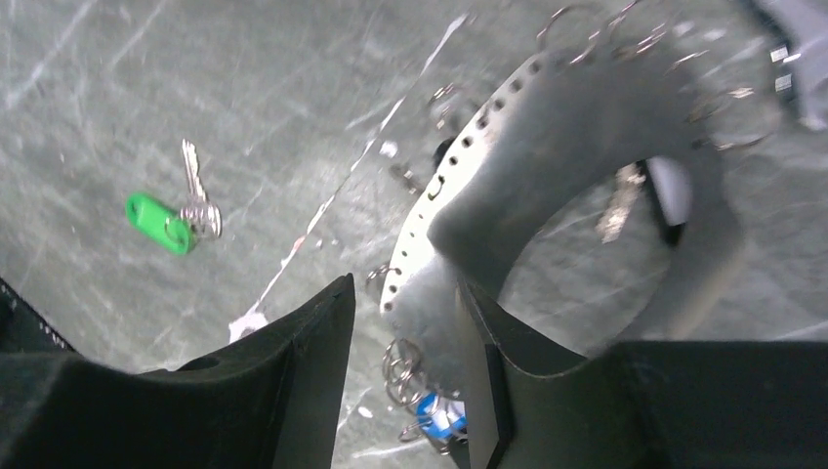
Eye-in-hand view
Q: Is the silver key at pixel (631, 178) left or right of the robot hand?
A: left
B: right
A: B
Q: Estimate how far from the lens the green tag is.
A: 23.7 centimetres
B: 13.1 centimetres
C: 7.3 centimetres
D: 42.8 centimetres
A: A
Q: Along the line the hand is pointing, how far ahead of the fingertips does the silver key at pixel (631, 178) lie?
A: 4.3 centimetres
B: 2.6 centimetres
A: A
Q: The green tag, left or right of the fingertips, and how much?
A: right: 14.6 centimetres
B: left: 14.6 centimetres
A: B
